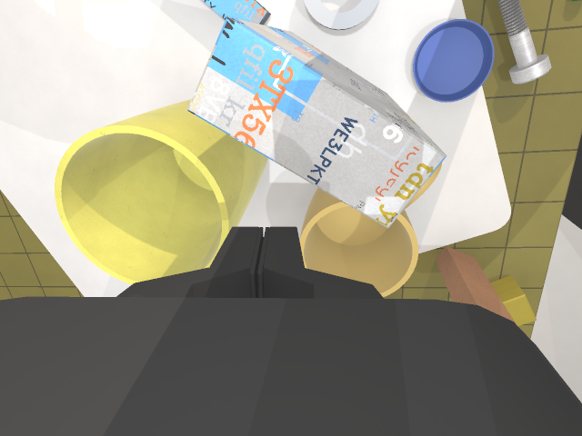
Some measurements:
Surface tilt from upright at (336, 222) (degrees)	90
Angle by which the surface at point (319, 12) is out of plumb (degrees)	90
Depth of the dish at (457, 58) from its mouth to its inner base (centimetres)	0.8
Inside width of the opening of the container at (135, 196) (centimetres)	8.4
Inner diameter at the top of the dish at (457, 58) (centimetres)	5.1
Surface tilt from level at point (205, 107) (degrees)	0
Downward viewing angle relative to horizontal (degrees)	64
